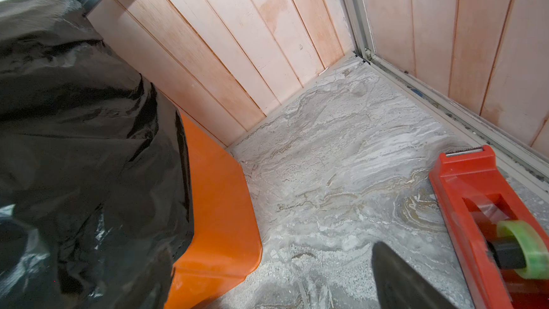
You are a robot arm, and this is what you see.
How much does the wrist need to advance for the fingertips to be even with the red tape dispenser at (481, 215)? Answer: roughly 0.084 m
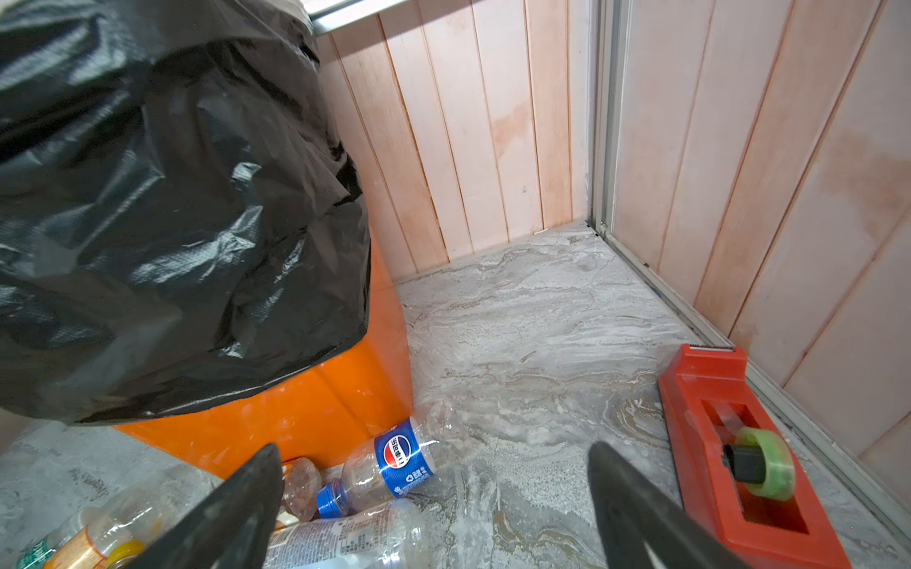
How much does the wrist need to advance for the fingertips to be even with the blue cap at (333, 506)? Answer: roughly 0.118 m
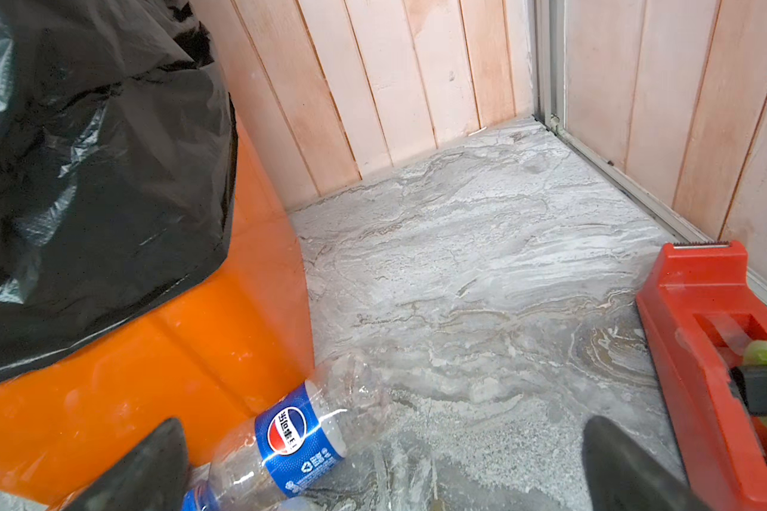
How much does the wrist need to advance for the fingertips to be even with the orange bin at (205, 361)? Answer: roughly 0.131 m
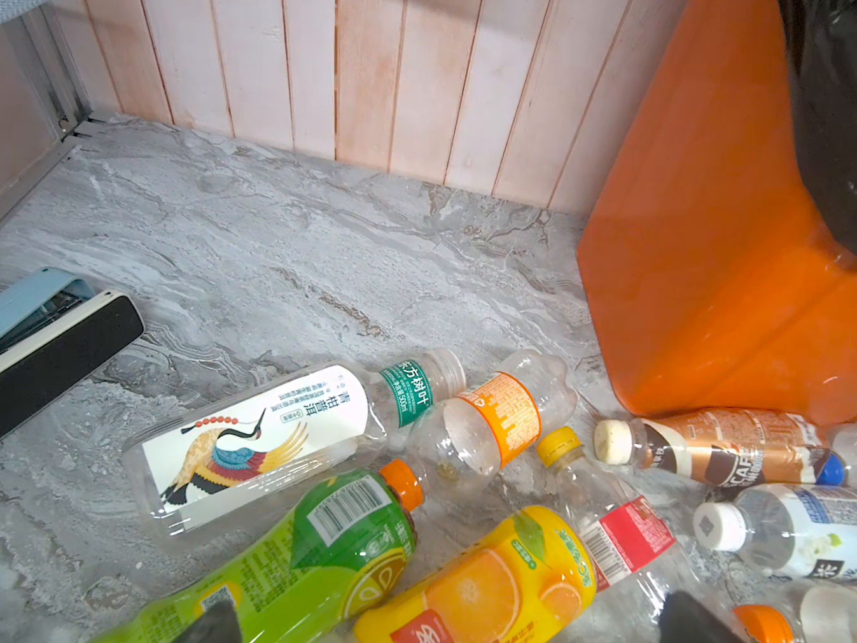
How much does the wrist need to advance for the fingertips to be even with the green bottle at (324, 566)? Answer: roughly 0.084 m
